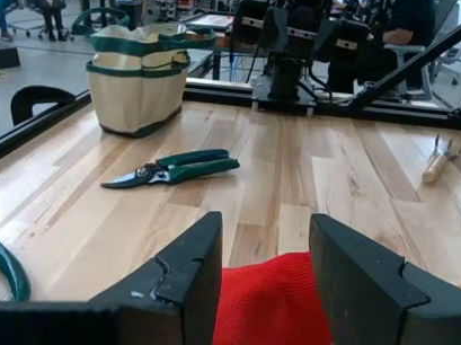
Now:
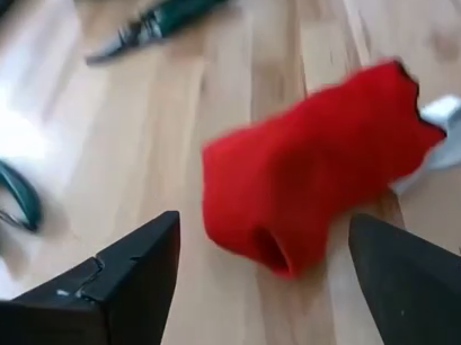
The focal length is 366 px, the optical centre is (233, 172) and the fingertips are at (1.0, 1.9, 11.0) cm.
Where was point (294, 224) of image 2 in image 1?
out of view
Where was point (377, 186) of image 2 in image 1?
[322, 339]
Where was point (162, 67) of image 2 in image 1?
[164, 206]
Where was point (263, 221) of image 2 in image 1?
[232, 344]
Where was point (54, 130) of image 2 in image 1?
[56, 234]
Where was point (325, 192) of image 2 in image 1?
[282, 331]
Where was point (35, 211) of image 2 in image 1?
[24, 295]
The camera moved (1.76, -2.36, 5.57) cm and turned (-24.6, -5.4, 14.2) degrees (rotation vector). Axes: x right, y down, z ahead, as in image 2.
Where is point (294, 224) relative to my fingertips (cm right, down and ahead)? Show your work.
Match in image 1: out of view, so can't triangulate
Depth ≈ 17.0 cm
Right of the camera = (x - centre x) · depth / focal length = (294 - 233) · 17.0 / 366 = 2.8 cm
Down from the camera = (y - centre y) · depth / focal length = (224 - 172) · 17.0 / 366 = 2.4 cm
From the fingertips = (right, down, depth) - fingertips = (2.8, 2.4, 17.0) - (1.0, 1.9, 11.0) = (1.8, 0.5, 6.0) cm
Between the fingers? no
